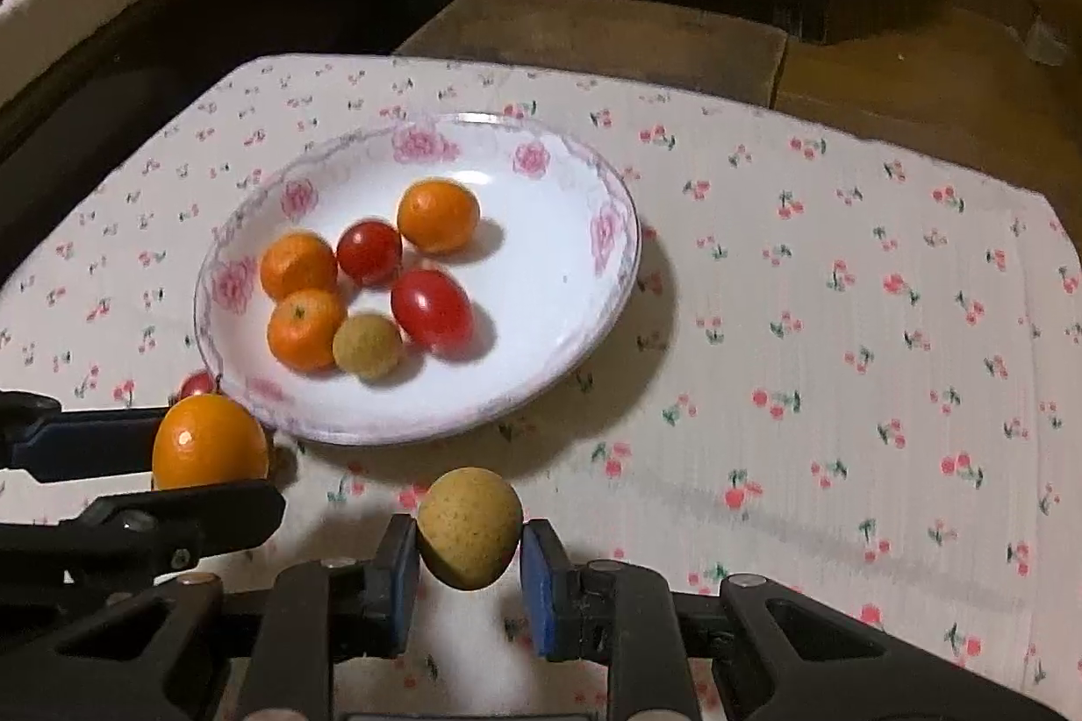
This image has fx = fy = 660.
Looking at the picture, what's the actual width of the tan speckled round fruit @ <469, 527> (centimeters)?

2.5

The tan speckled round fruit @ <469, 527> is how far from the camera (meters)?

0.140

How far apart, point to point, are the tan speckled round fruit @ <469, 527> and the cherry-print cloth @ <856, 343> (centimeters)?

18.9

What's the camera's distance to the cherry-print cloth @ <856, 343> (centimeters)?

23.3

